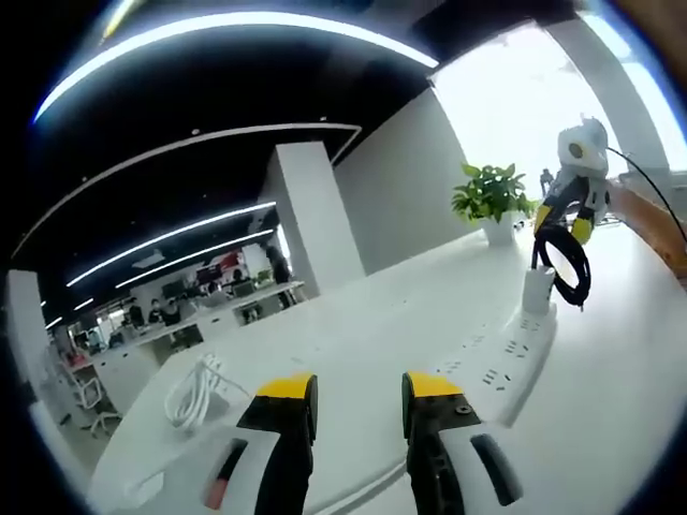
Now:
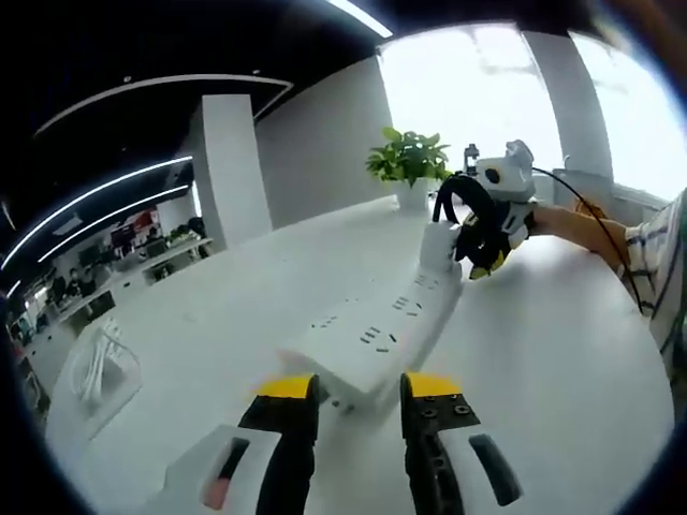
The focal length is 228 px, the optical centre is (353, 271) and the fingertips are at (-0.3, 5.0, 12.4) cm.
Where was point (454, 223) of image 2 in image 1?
[549, 268]
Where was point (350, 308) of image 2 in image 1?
[469, 353]
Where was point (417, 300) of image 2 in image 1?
[523, 343]
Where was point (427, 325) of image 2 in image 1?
[533, 365]
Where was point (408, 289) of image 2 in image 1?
[516, 333]
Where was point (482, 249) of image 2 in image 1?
[575, 290]
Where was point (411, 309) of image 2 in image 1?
[520, 352]
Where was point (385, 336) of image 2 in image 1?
[502, 377]
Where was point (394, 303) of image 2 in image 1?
[506, 347]
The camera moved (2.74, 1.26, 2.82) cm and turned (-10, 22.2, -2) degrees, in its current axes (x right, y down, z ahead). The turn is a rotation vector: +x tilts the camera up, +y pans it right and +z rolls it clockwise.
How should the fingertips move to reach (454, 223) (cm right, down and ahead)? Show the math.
Same point in image 1: (549, 268)
Lens distortion: too large to triangulate
Estimated depth ~ 21.9 cm
Right of the camera ~ 10.6 cm
Down from the camera ~ -5.0 cm
From the fingertips = (right, down, depth) - fingertips = (10.6, -5.0, 21.9) - (-0.3, 5.0, 12.4) = (10.9, -10.0, 9.5) cm
Between the fingers? no
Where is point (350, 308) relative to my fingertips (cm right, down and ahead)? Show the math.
Same point in image 1: (469, 353)
Lens distortion: too large to triangulate
Estimated depth ~ 16.6 cm
Right of the camera = (x - centre x) * depth / focal length = (350 - 353) * 16.6 / 228 = -0.2 cm
Down from the camera = (y - centre y) * depth / focal length = (308 - 271) * 16.6 / 228 = 2.7 cm
From the fingertips = (right, down, depth) - fingertips = (-0.2, 2.7, 16.6) - (-0.3, 5.0, 12.4) = (0.1, -2.3, 4.2) cm
Between the fingers? no
